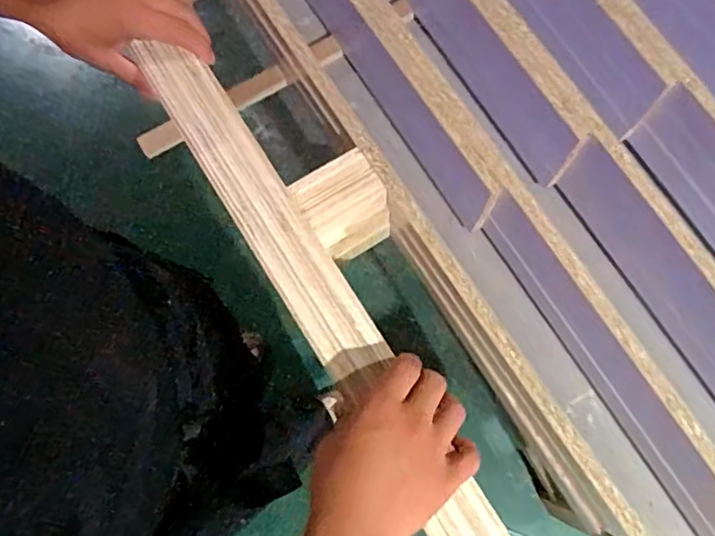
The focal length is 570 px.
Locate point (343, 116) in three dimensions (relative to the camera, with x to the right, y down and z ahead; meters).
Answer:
(-0.014, -0.151, 0.569)

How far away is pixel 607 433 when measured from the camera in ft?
2.006

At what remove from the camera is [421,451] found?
0.403m

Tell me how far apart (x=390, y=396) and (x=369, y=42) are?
16.01 inches

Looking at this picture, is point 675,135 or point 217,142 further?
point 675,135

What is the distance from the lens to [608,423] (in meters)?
0.611

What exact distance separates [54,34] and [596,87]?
1.828 feet

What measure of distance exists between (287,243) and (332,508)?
21.7cm

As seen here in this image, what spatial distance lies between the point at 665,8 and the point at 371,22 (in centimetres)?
35.3

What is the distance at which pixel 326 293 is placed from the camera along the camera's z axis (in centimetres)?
48.2

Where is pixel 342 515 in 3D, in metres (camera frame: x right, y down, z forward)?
(-0.010, 0.163, 0.376)

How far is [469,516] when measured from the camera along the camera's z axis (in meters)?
0.436

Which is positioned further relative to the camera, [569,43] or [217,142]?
[569,43]

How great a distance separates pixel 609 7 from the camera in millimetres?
605

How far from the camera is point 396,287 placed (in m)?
1.220

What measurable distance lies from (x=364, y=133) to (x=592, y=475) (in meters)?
0.376

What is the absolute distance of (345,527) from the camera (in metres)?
0.372

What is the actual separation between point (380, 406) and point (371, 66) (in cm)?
42.8

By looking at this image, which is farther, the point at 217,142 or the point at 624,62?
the point at 624,62

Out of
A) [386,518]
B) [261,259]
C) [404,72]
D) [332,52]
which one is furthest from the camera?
[332,52]

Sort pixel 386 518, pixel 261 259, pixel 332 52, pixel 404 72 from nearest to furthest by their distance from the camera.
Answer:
pixel 386 518
pixel 261 259
pixel 404 72
pixel 332 52

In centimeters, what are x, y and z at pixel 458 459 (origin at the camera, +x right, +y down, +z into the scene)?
(7.6, 14.4, 42.6)

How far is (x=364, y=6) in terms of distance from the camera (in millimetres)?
604
